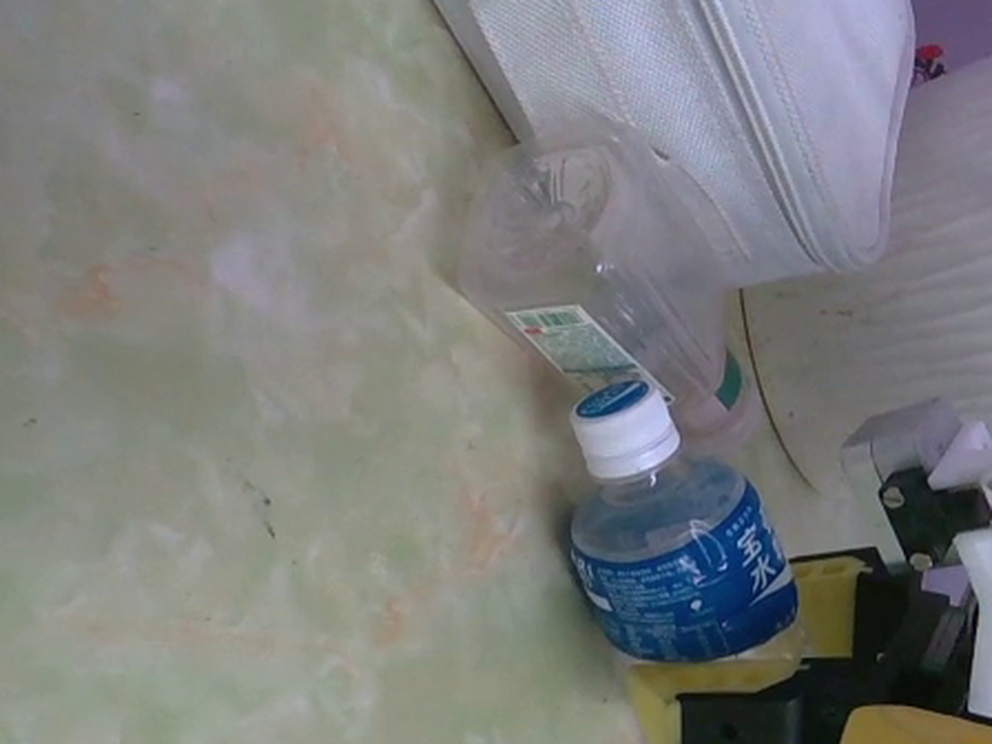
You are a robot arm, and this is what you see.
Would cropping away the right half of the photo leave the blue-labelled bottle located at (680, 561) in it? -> no
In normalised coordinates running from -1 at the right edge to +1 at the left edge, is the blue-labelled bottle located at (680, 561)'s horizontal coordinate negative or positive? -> negative
